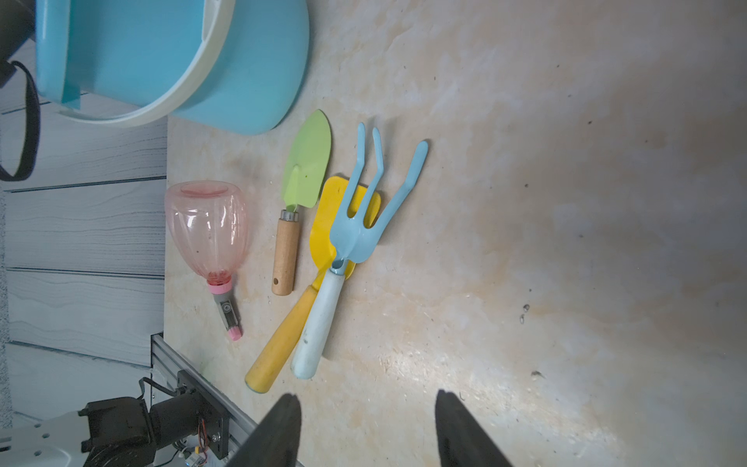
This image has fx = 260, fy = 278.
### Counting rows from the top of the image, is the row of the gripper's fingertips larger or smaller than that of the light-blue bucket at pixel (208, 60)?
Larger

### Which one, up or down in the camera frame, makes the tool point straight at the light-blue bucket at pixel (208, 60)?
up

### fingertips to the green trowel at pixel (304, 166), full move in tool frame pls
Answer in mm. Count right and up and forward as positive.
[-68, 37, 215]

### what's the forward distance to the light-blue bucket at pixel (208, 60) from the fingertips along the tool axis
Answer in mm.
168

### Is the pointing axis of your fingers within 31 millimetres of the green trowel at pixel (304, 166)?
No

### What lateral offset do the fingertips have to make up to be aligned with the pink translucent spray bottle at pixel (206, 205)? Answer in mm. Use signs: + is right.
-184

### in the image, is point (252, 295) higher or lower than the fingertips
Higher

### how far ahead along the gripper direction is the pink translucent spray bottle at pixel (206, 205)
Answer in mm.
218

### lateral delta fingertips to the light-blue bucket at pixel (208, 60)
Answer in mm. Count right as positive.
-120

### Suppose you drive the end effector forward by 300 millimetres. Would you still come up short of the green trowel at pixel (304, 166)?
No

